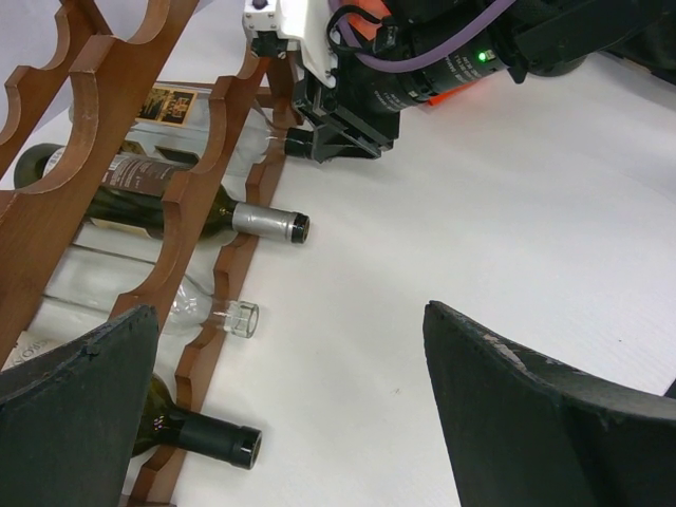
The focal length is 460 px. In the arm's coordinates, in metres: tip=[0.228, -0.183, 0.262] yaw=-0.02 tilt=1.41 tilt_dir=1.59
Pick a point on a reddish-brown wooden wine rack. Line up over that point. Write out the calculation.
Reddish-brown wooden wine rack: at (12, 227)
Going straight down, the gripper lands at: (352, 433)
Gap right in the picture: about -0.117 m
Gap up in the picture: about 0.046 m
Picture right, in the arm's axes = (cos(yaw), sin(yaw)) = (cos(-0.02), sin(-0.02)) = (1.000, -0.020)
Picture up, in the arm's axes = (-sin(yaw), cos(yaw)) = (0.020, 1.000)
Move = gap right * picture right + gap up * picture up = -0.117 * (1.000, -0.020) + 0.046 * (0.020, 1.000) = (-0.116, 0.048) m
Goal = tip + move = (0.228, -0.183) + (-0.116, 0.048) = (0.112, -0.135) m
Length of the move = sqrt((-0.116)^2 + 0.048^2) = 0.126 m
Lined up before the move (within 0.02 m)? 0.126 >= 0.02, so no
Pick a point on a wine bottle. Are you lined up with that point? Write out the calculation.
Wine bottle: at (127, 203)
Going straight down, the gripper lands at: (352, 433)
Gap right in the picture: about -0.188 m
Gap up in the picture: about 0.195 m
Picture right, in the arm's axes = (cos(yaw), sin(yaw)) = (cos(-0.02), sin(-0.02)) = (1.000, -0.020)
Picture up, in the arm's axes = (-sin(yaw), cos(yaw)) = (0.020, 1.000)
Move = gap right * picture right + gap up * picture up = -0.188 * (1.000, -0.020) + 0.195 * (0.020, 1.000) = (-0.184, 0.199) m
Goal = tip + move = (0.228, -0.183) + (-0.184, 0.199) = (0.044, 0.016) m
Length of the move = sqrt((-0.184)^2 + 0.199^2) = 0.271 m
Lined up (within 0.02 m)? 0.271 >= 0.02, so no
